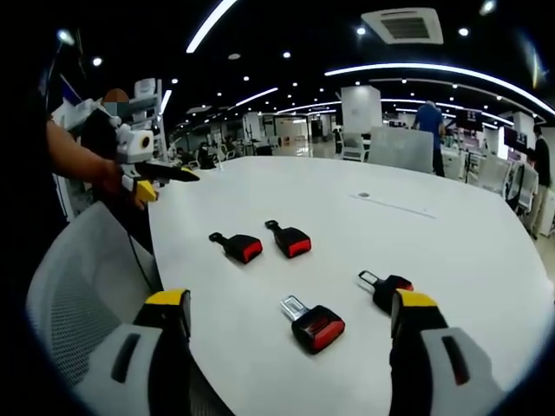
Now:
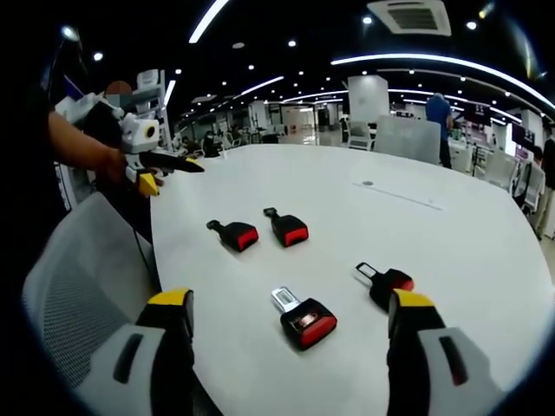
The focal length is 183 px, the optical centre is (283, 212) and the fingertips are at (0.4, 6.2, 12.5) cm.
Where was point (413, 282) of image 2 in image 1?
[412, 287]
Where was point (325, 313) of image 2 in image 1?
[334, 318]
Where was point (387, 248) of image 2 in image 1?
[385, 256]
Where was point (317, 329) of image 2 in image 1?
[328, 334]
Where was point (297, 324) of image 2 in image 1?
[308, 329]
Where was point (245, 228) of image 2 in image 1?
[249, 240]
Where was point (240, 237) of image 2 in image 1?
[245, 250]
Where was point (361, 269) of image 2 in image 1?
[363, 277]
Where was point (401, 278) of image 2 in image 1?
[401, 284]
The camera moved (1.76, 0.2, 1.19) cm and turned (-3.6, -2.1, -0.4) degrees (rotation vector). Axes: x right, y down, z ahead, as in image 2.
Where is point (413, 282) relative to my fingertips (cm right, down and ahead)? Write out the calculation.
In image 1: (412, 287)
Lens distortion: too large to triangulate
Depth by eye ~ 17.2 cm
Right of the camera ~ 16.0 cm
Down from the camera ~ 8.8 cm
Offset = (right, down, depth) - fingertips = (16.0, 8.8, 17.2) - (0.4, 6.2, 12.5) = (15.6, 2.6, 4.7) cm
Between the fingers? no
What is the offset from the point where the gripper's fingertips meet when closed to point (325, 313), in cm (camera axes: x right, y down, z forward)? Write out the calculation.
In image 1: (334, 318)
Lens distortion: too large to triangulate
Depth by eye ~ 16.7 cm
Right of the camera ~ 4.4 cm
Down from the camera ~ 10.6 cm
Offset = (right, down, depth) - fingertips = (4.4, 10.6, 16.7) - (0.4, 6.2, 12.5) = (4.0, 4.4, 4.2) cm
Between the fingers? no
